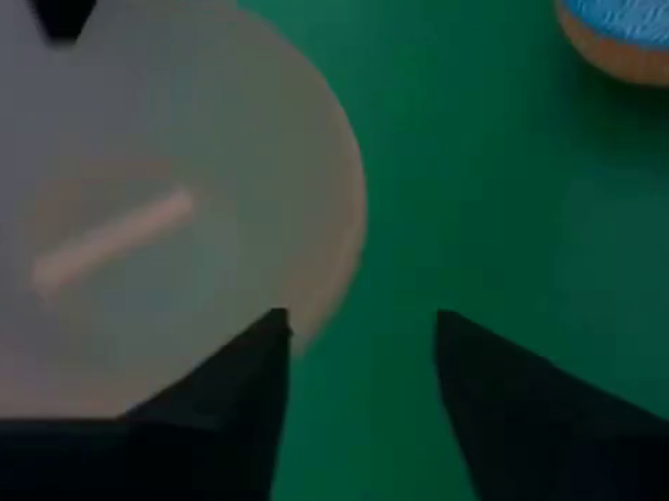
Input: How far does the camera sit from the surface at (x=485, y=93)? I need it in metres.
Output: 0.276 m
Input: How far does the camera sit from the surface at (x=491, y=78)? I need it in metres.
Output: 0.277 m
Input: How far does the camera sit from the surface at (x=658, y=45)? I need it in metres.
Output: 0.181 m
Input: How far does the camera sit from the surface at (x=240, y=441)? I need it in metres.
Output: 0.065 m
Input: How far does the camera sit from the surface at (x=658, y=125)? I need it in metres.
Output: 0.227 m
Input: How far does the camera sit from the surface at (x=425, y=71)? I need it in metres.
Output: 0.300 m
